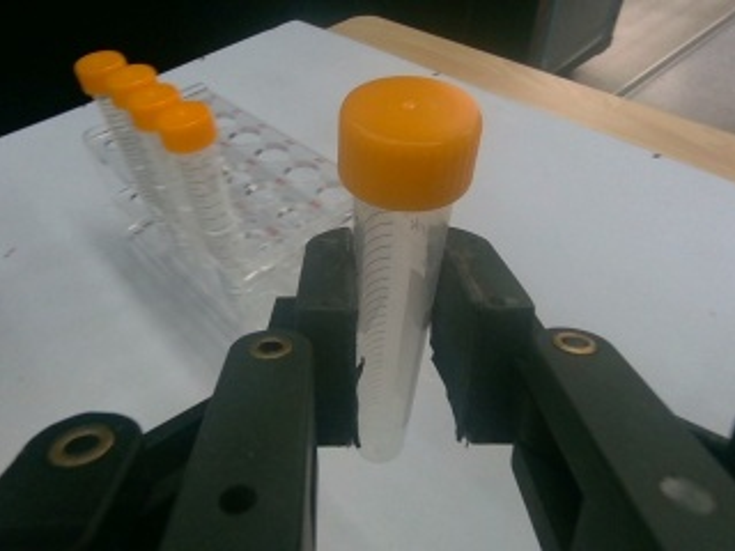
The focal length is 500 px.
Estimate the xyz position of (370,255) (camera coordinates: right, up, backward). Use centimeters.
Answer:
(0.0, 0.3, -7.4)

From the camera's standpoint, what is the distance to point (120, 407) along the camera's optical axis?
23.5 cm

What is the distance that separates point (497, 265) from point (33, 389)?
25.3cm

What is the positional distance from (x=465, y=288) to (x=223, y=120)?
0.237 meters

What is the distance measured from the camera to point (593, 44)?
1.733m

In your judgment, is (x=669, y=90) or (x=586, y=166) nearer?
(x=586, y=166)

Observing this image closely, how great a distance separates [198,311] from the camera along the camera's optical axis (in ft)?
0.897

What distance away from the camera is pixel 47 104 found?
1.903 ft

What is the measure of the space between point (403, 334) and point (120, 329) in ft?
0.747

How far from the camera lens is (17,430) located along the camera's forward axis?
228 millimetres

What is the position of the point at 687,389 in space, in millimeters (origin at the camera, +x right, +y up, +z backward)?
(148, -53, -232)

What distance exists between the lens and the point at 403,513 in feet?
0.656

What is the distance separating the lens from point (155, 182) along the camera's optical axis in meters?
0.237

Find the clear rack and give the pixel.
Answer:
[274,196]

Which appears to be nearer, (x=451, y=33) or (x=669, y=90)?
(x=451, y=33)

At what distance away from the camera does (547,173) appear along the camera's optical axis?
1.135 ft

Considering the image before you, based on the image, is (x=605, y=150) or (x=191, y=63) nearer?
(x=605, y=150)

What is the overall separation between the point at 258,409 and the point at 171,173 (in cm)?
16.9
